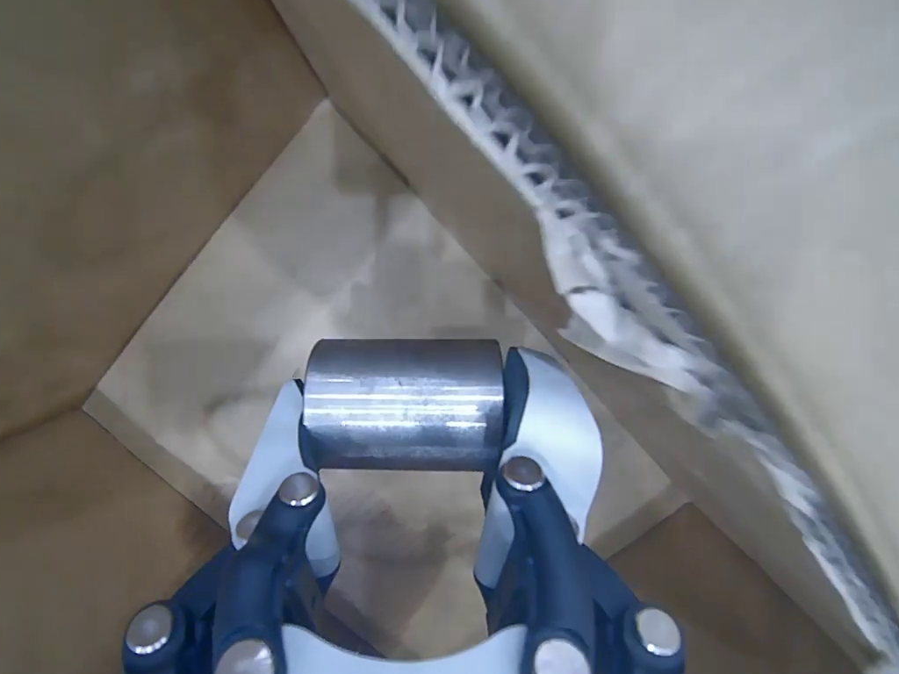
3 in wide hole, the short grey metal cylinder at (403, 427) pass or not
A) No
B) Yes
B
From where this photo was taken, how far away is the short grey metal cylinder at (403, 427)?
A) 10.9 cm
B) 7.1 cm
A
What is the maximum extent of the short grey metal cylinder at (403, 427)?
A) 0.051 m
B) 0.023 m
A
